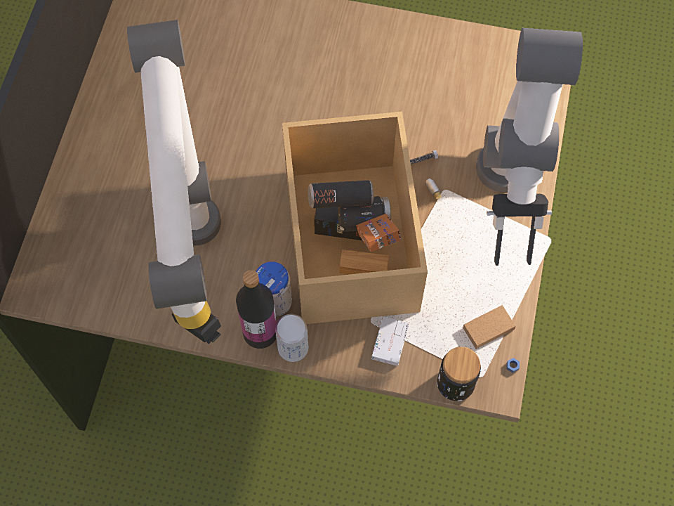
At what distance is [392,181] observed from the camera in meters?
2.564

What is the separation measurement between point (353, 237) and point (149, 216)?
46.9 centimetres

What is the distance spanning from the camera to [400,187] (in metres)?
2.464

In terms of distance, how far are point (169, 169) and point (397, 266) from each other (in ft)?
2.169

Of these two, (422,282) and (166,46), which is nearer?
(166,46)

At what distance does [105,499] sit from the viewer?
3.206m

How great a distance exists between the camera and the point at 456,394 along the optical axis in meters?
2.301

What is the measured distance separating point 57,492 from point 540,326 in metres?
1.528

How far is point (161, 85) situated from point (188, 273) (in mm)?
349

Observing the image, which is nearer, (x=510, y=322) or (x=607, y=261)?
(x=510, y=322)

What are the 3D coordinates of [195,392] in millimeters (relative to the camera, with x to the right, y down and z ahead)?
(-427, 420, 3340)

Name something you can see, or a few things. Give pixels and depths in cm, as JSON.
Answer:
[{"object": "can", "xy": [292, 337], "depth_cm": 227.9}, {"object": "block", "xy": [362, 262], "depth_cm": 243.9}]

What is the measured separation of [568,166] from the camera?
3.666 m

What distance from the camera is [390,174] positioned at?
101.25 inches

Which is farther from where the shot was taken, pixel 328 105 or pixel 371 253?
pixel 328 105

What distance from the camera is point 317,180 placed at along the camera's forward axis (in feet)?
8.414

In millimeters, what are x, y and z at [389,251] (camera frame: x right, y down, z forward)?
(118, -4, 2490)

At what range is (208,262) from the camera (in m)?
2.483
